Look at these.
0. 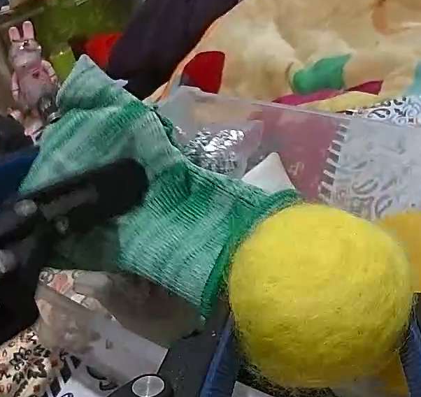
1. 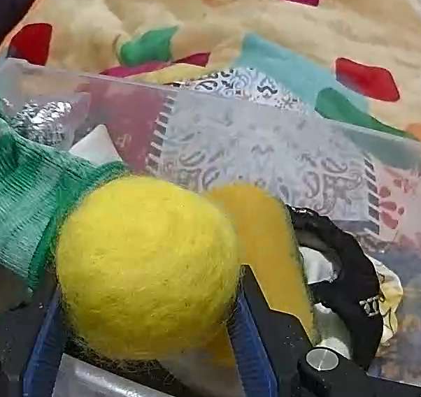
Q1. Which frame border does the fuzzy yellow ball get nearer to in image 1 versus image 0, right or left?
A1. left

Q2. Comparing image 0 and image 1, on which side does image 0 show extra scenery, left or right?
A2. left

